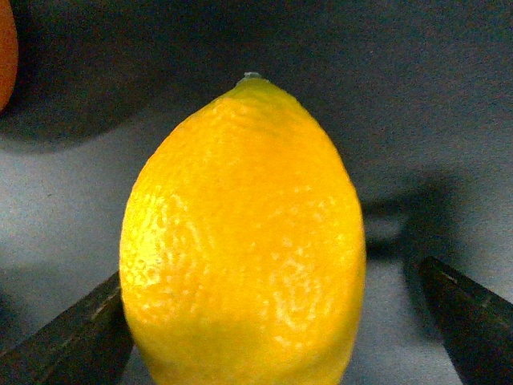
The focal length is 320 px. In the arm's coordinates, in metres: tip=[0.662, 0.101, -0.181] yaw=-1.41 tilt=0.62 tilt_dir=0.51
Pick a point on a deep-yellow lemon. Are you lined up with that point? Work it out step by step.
Deep-yellow lemon: pixel (244, 241)
Going straight down, the gripper lands at: (281, 268)
Offset right in the picture ≈ -0.001 m
Offset up in the picture ≈ 0.011 m
Picture right, in the arm's axes = (cos(yaw), sin(yaw)) = (cos(-1.41), sin(-1.41)) = (0.160, -0.987)
Picture up, in the arm's axes = (-sin(yaw), cos(yaw)) = (0.987, 0.160)
Move = offset right × picture right + offset up × picture up = -0.001 × (0.160, -0.987) + 0.011 × (0.987, 0.160) = (0.011, 0.003) m
Target = tip + move = (0.662, 0.101) + (0.011, 0.003) = (0.673, 0.104) m
Length of the move = √(0.011² + 0.003²) = 0.011 m
Lined up (within 0.02 m)? 0.011 < 0.02, so yes
